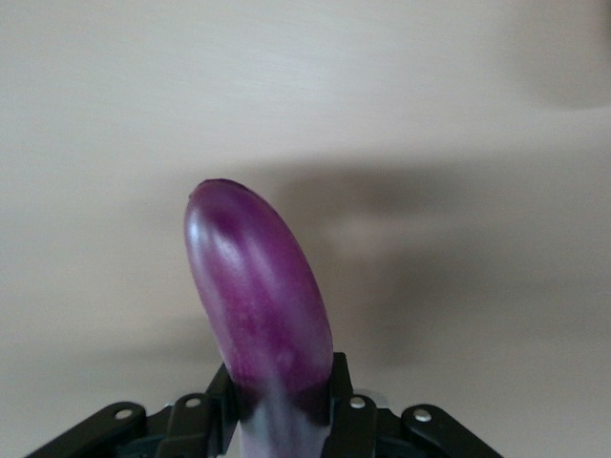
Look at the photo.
3D dist point (575, 70) to the eggplant at (259, 306)	17.3cm
the eggplant at (259, 306) distance from lens	10.7cm
point (300, 86) depth value	16.9cm
lens-to-point (287, 89) distance	16.9cm
